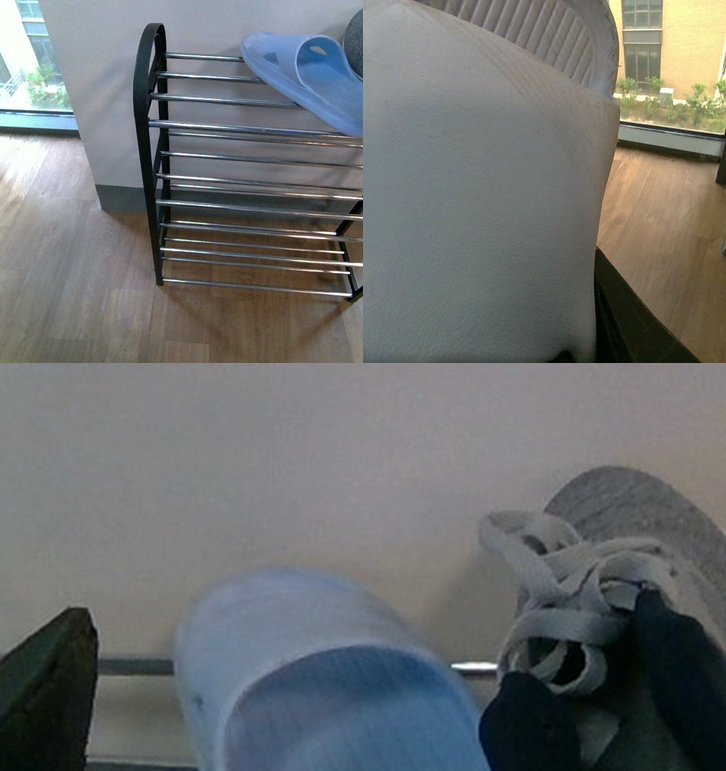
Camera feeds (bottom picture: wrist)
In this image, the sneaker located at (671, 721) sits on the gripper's right.
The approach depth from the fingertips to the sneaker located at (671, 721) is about 51 mm.
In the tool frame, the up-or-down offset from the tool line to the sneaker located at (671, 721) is 68 mm down.
